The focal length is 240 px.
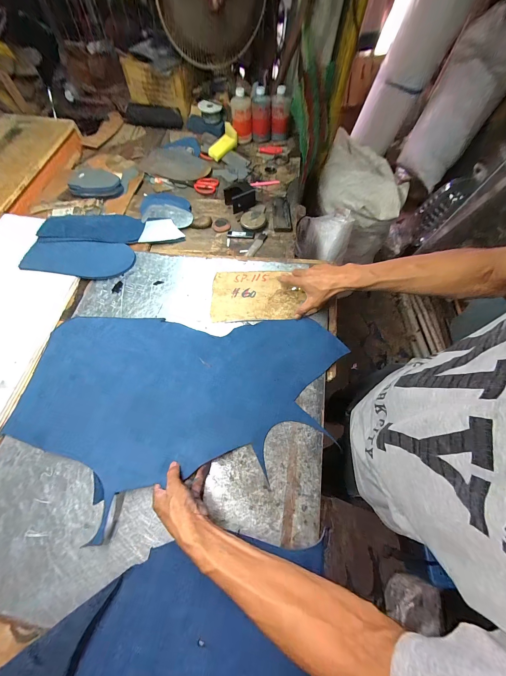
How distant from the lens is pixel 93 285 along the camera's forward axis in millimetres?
652

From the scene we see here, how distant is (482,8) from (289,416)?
220.1cm

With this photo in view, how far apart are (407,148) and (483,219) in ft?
2.091

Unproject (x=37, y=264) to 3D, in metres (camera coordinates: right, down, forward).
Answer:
(-0.580, -0.198, 0.656)

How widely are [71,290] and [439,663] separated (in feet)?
2.797

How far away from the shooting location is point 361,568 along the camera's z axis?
1079mm

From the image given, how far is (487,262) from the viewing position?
1.186 ft

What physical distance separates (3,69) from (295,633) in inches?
69.83

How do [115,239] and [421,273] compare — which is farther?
[115,239]

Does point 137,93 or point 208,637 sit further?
point 137,93

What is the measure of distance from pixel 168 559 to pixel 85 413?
303mm

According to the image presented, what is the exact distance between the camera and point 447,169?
5.091 feet

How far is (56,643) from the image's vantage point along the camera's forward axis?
0.349 m

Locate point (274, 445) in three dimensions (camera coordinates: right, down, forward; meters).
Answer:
(0.041, 0.206, 0.468)

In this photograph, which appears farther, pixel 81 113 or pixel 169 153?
pixel 81 113

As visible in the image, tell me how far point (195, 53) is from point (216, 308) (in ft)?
3.329

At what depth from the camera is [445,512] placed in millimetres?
261

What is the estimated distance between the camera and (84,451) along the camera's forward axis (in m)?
0.455

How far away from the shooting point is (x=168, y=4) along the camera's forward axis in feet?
2.632

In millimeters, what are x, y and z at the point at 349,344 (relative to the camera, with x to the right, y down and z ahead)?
(625, 43, 1573)

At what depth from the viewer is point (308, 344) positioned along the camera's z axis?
55.3 centimetres

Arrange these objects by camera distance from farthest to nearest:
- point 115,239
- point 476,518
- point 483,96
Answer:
point 483,96 > point 115,239 > point 476,518

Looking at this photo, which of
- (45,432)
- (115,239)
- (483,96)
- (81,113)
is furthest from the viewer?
(483,96)
